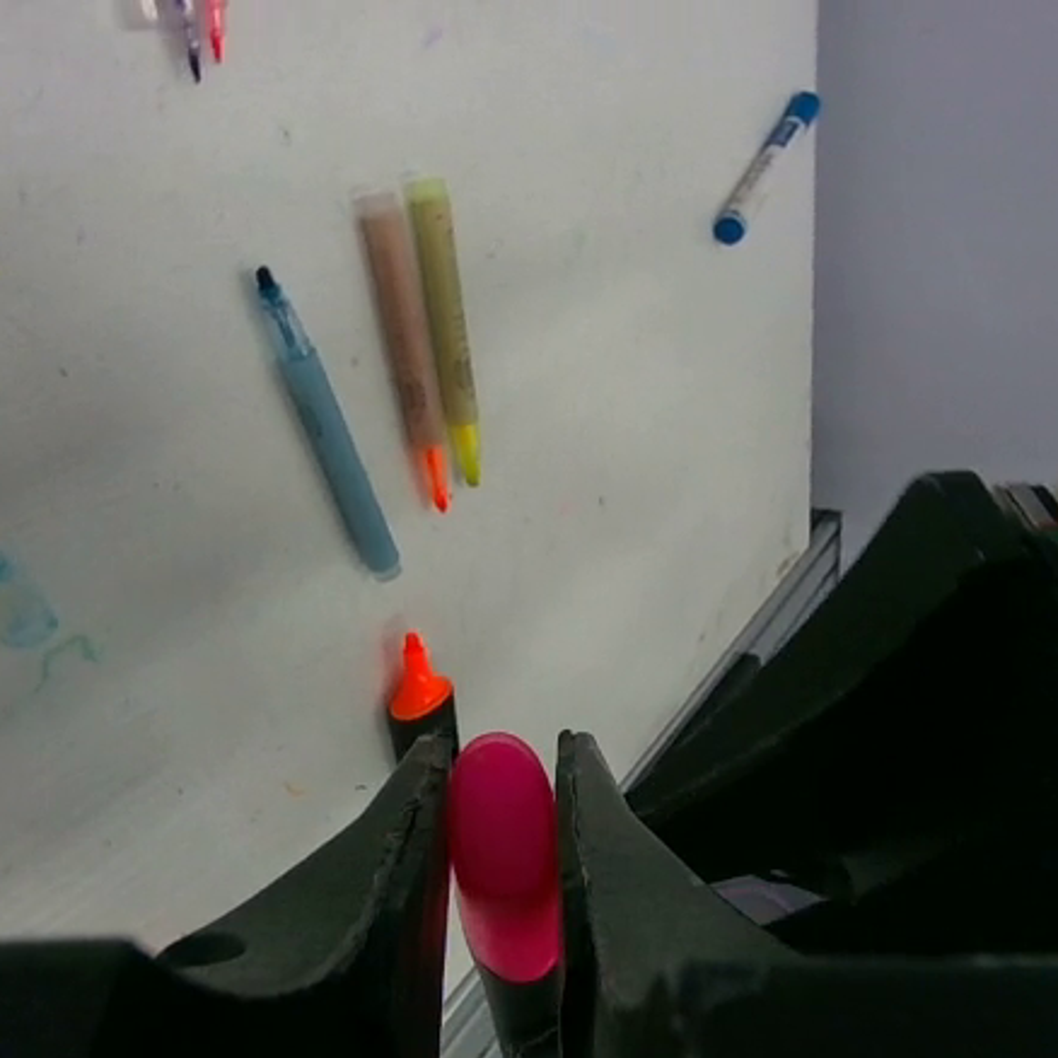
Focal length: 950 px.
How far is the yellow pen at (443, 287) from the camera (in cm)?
31.9
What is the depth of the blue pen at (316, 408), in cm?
29.1
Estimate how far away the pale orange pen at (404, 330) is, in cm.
30.8
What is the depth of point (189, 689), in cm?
26.0
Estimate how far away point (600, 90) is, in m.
0.384
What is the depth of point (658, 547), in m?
0.503
